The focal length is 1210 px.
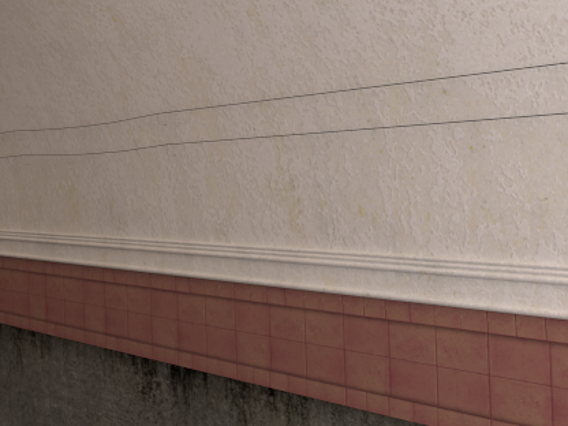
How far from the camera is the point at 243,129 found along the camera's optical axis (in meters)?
7.96

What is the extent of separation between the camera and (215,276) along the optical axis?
335 inches

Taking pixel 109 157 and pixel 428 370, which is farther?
pixel 109 157

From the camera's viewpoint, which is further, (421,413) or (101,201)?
(101,201)

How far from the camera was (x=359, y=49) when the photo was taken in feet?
22.1

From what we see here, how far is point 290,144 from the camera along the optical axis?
760cm

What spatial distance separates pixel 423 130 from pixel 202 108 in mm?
2147

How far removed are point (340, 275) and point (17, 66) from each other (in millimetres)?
4209

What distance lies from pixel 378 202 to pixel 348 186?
10.6 inches

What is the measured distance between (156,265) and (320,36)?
2950 millimetres

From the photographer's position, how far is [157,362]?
9524mm

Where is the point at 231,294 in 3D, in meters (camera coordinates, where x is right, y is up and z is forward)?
(-0.37, -0.56, 8.42)

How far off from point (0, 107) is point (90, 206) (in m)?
1.63

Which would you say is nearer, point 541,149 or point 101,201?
point 541,149

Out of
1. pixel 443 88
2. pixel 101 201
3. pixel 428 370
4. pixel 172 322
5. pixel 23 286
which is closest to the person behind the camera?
pixel 443 88

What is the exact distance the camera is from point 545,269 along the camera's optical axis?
6.06 m

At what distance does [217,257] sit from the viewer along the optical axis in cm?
850

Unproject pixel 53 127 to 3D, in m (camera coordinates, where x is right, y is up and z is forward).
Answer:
(-1.98, 0.73, 10.28)

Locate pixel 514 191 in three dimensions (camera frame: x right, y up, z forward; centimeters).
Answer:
(114, 11, 617)

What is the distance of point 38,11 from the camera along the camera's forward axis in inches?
363

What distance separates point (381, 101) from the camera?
677 cm

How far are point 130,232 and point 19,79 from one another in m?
1.87

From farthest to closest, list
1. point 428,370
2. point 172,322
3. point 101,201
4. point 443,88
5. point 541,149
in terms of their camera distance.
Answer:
point 101,201
point 172,322
point 428,370
point 443,88
point 541,149
